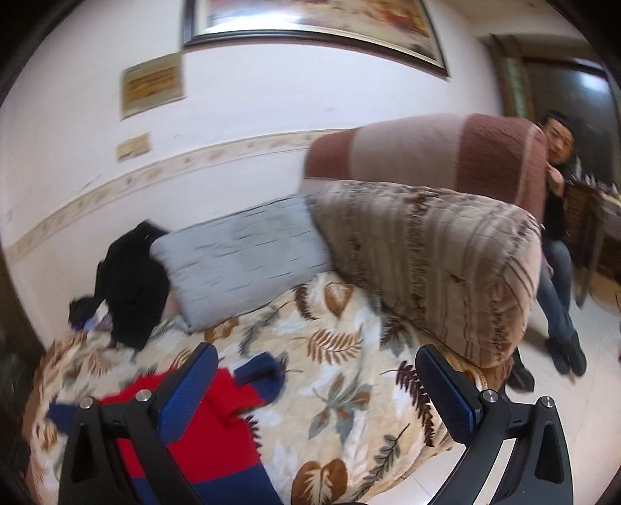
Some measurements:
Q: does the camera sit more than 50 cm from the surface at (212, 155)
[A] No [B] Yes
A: B
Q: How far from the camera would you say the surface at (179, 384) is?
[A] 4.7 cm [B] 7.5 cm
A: B
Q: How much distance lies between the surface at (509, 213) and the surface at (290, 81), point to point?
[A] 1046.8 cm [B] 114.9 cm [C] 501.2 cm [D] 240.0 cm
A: B
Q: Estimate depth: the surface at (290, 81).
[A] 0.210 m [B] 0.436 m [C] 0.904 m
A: C
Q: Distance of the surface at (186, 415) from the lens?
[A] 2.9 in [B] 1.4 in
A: A
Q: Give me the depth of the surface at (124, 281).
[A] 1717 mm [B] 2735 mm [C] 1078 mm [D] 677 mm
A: D
